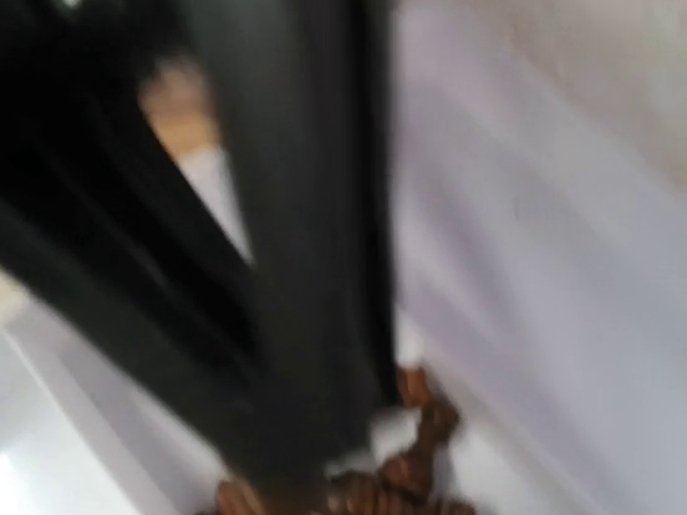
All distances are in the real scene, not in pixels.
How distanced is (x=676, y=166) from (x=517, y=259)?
76mm

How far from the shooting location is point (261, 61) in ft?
0.164

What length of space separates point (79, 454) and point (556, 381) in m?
0.143

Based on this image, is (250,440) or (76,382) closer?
(250,440)

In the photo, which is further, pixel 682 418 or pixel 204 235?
pixel 682 418

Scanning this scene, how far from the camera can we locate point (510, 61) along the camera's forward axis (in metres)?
0.230

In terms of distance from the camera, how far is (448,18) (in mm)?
237

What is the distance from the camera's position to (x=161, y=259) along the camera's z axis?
8.3cm

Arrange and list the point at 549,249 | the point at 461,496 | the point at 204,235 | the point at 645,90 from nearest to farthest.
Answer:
the point at 204,235 < the point at 461,496 < the point at 549,249 < the point at 645,90

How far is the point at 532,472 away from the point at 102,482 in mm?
123

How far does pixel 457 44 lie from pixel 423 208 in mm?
73

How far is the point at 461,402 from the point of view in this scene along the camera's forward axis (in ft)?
0.589

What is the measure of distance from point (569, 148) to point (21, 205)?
0.628 ft

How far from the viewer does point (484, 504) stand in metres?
0.168

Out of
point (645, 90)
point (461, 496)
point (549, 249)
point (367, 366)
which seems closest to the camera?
point (367, 366)

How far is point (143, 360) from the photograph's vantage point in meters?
0.069

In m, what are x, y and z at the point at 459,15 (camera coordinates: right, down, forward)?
(0.046, -0.095, 0.238)

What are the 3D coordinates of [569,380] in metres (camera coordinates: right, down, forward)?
(0.068, 0.036, 0.182)

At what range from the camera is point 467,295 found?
0.192m

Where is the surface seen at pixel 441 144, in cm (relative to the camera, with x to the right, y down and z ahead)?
(3.3, -3.8, 21.3)

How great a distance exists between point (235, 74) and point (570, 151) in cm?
18.8

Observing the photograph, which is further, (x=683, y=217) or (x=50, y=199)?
(x=683, y=217)

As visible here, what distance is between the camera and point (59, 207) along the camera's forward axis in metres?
0.072
